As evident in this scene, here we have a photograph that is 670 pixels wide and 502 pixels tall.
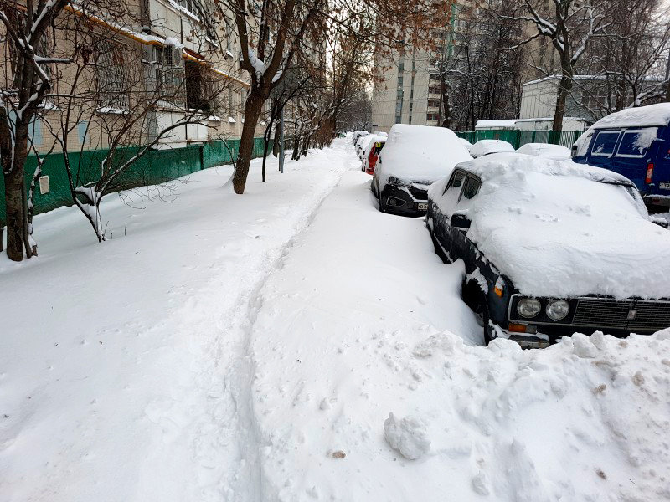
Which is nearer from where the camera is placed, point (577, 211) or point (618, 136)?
point (577, 211)

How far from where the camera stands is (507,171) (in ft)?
15.9

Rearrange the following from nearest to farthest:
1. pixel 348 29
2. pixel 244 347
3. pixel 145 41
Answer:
1. pixel 244 347
2. pixel 348 29
3. pixel 145 41

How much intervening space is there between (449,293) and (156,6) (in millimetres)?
15071

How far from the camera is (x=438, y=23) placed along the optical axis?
810 cm

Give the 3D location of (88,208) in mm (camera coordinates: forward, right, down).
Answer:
(6766, -3877, -665)

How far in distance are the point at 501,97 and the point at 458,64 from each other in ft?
23.2

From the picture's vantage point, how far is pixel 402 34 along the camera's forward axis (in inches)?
351

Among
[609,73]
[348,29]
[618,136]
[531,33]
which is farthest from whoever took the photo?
[531,33]

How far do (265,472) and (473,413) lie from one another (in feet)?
3.93

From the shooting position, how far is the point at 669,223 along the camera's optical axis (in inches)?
246

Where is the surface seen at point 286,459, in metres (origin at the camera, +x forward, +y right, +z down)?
(2.37, -0.27, 1.15)

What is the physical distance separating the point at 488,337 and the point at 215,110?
7217 mm

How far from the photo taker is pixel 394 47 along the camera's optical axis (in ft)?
29.2

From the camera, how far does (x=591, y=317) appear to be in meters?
3.40

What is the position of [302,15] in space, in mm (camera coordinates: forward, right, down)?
(10195, -764, -5584)

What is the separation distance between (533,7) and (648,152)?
18480 millimetres

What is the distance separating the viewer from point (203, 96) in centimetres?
1187

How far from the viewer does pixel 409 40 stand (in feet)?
29.3

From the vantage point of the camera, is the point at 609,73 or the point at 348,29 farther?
the point at 609,73

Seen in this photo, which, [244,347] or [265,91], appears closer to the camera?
[244,347]

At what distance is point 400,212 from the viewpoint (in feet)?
27.7

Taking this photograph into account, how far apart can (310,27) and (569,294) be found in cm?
799
